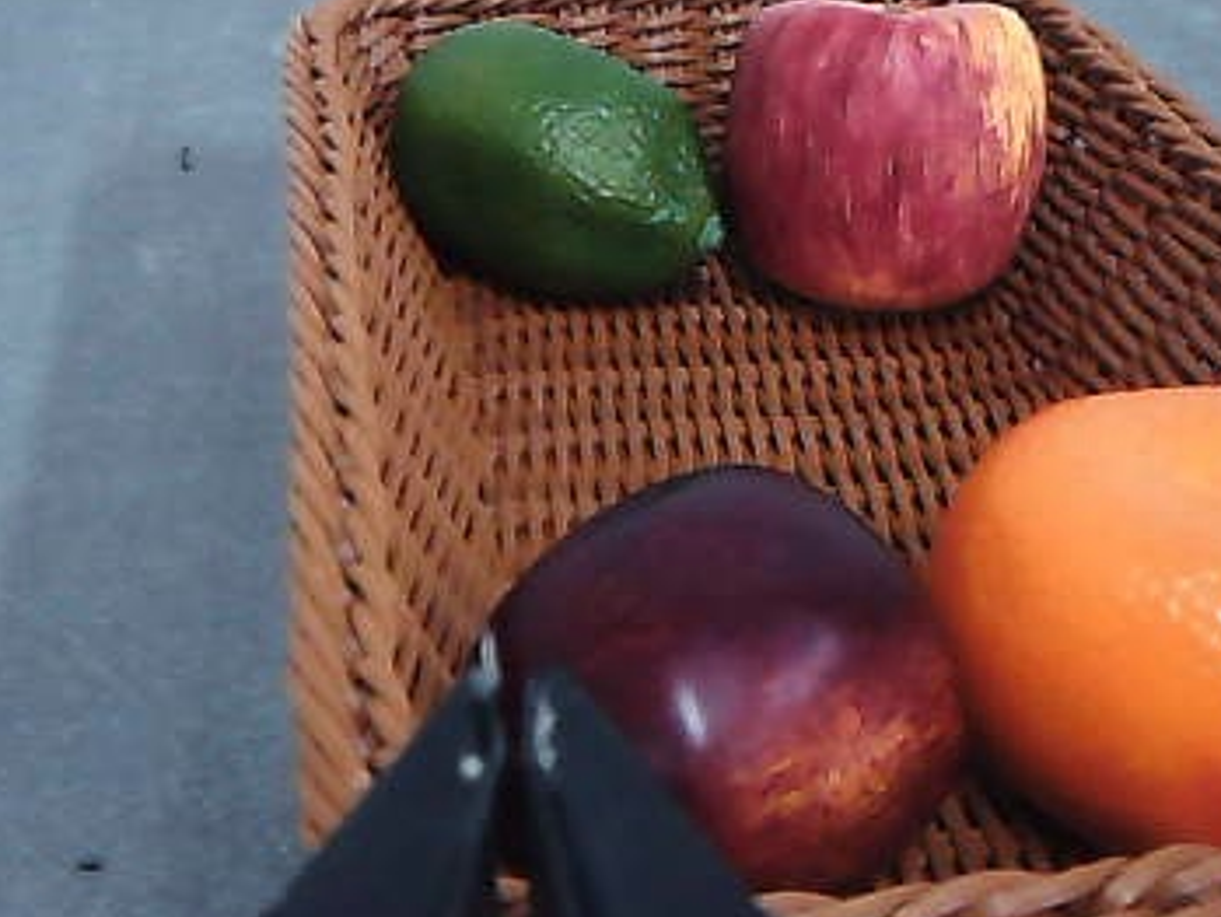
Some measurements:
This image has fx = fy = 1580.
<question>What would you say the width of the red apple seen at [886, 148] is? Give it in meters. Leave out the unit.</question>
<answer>0.068</answer>
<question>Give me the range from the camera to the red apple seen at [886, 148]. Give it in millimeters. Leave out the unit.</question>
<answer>330</answer>
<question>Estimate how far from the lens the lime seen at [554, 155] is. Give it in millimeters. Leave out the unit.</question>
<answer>344</answer>
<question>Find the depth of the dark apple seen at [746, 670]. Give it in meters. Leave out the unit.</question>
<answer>0.196</answer>
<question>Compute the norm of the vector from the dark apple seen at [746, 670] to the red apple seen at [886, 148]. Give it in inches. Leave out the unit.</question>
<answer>6.4</answer>
